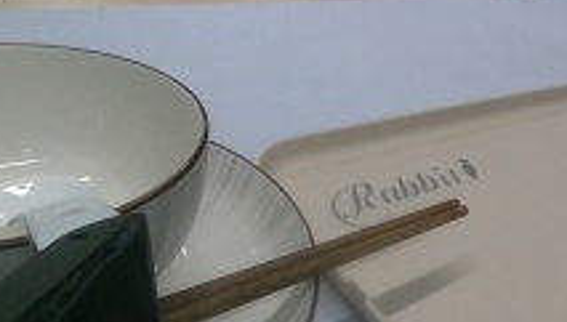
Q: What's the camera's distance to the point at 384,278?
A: Roughly 24.0 cm.
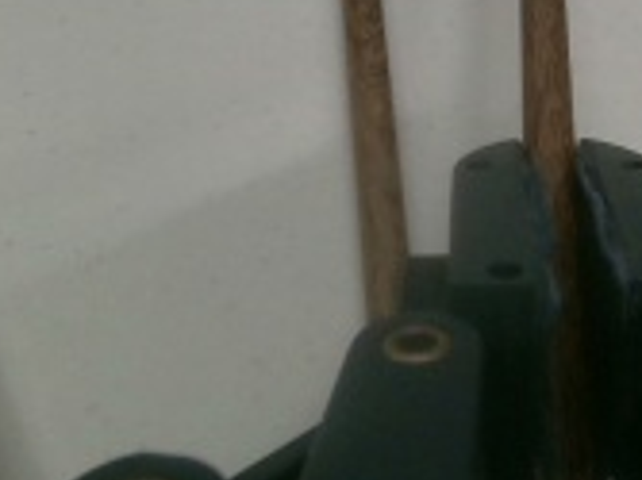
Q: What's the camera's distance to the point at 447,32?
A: Roughly 13.2 cm.
